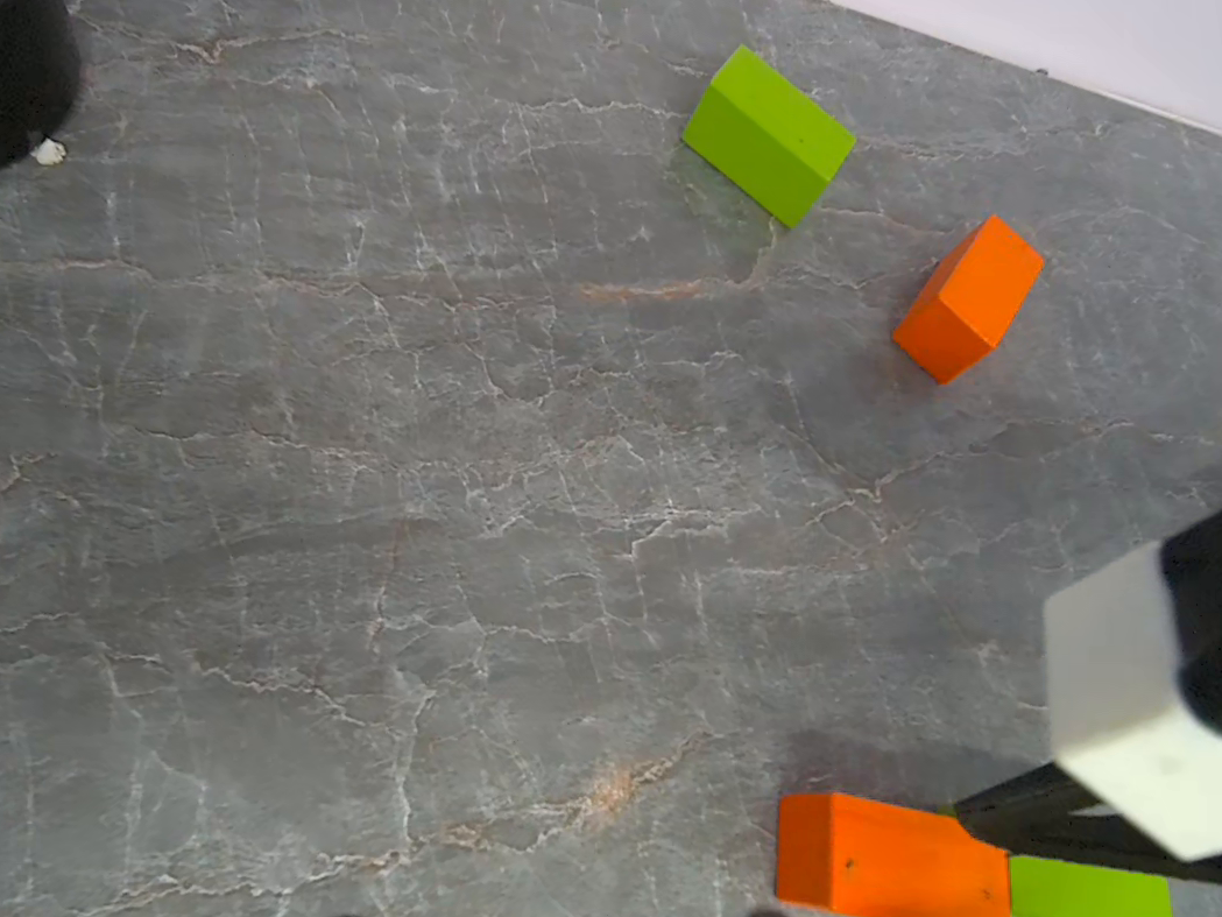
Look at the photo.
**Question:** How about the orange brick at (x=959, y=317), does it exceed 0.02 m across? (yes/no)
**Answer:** yes

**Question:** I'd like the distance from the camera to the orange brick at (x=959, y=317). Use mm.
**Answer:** around 304 mm

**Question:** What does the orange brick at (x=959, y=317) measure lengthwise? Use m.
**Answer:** around 0.064 m

